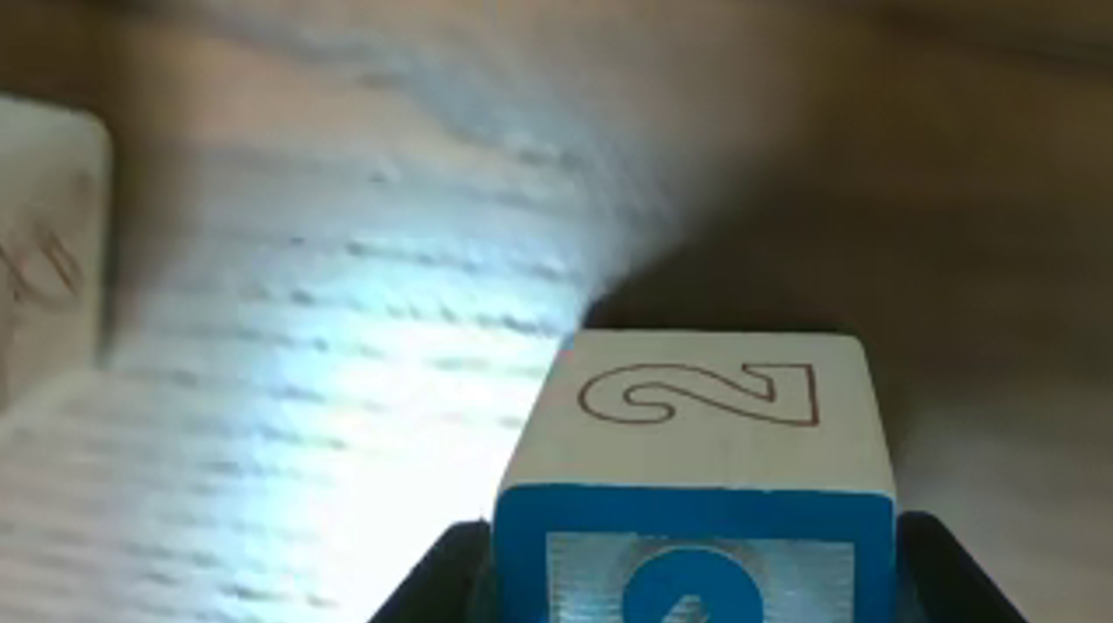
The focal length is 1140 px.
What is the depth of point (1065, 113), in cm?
10.4
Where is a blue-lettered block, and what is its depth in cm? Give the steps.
Position in the image: (698, 495)
Edge pixels: (500, 566), (892, 580)
Span in pixels = √((892 - 500)² + (580 - 566)²) = 392 px
Real span ≈ 2.9 cm
Distance from the camera = focal length × real span / span in pixels = 1140 × 2.9 / 392 = 8.4 cm
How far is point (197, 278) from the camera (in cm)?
11.9
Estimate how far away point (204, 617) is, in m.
0.128
